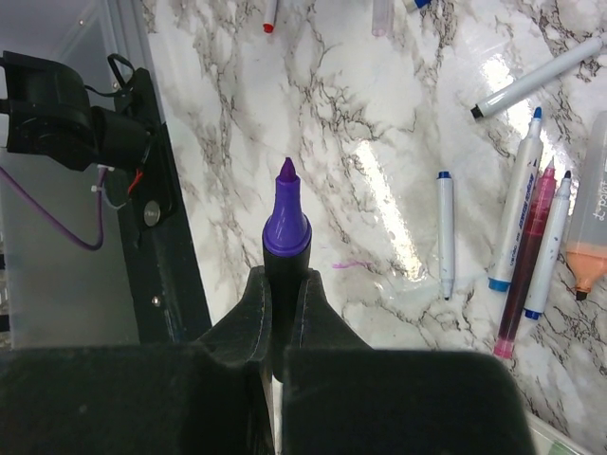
The camera sees the spot at pixel (79, 229) at a depth of 53.6 centimetres.
The distance from the camera to the spot at pixel (246, 302) is 10.4 centimetres.
The distance from the camera to the spot at pixel (207, 43) is 40.3 centimetres.
Measured from the camera, the spot at pixel (236, 169) is 36.6 centimetres away.
The camera sees the spot at pixel (131, 202) at a depth of 46.0 centimetres.
